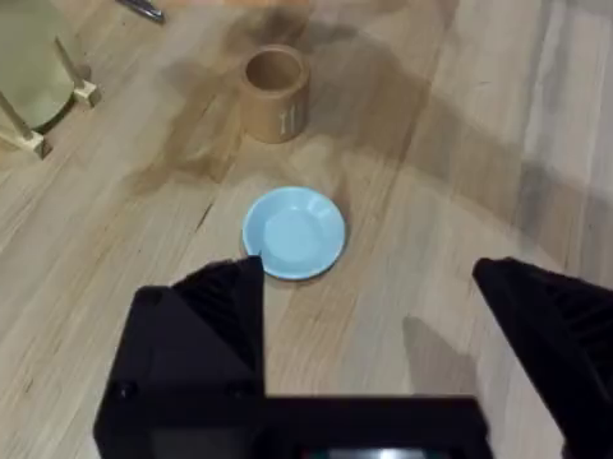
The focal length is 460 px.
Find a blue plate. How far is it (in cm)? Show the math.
Location: (294, 232)
Opposite edges: (242, 233), (345, 233)
Size in pixels = 345 − 242 = 103 px
Physical size ≈ 7.9 cm
Distance from the camera = focal length × physical size ÷ size in pixels = 460 × 7.9 ÷ 103 = 35.3 cm
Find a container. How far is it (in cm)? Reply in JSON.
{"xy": [277, 93], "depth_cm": 35.9}
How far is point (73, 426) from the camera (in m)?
0.309
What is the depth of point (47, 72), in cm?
39.4
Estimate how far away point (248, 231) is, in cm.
35.8
